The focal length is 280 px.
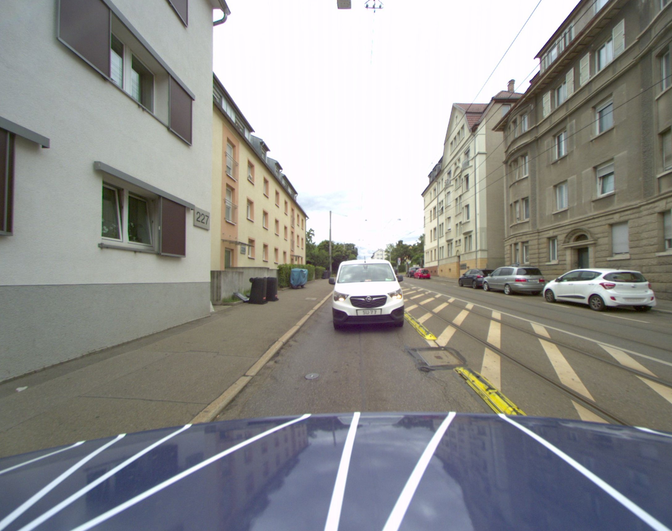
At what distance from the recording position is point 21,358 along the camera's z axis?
389cm

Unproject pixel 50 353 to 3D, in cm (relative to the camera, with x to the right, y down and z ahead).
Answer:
(-394, 122, 422)

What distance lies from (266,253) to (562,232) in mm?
20687

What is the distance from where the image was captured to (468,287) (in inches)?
799

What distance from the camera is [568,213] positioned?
1559 centimetres

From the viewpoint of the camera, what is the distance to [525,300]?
485 inches

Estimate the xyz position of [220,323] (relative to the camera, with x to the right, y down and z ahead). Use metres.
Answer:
(-3.24, 1.66, 8.20)

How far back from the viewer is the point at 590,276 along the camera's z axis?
381 inches

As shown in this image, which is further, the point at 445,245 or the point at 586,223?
the point at 445,245

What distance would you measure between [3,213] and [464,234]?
3267cm

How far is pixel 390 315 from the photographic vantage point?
21.7 feet

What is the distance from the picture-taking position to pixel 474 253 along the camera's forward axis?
91.6 ft

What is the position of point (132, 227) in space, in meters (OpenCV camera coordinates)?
(-4.41, -0.82, 6.55)

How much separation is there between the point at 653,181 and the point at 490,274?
8026 mm

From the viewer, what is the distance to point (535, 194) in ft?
60.8

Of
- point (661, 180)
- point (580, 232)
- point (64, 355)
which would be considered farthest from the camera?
point (580, 232)

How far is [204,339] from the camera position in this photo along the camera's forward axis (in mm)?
6468

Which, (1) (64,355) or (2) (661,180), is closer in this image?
(1) (64,355)

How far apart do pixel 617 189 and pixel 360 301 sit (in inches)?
589

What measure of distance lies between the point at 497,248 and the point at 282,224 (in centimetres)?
2118

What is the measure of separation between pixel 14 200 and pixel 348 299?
5271 millimetres

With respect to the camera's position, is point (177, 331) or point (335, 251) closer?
point (177, 331)

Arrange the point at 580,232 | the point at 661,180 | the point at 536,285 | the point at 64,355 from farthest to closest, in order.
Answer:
the point at 580,232 → the point at 536,285 → the point at 661,180 → the point at 64,355
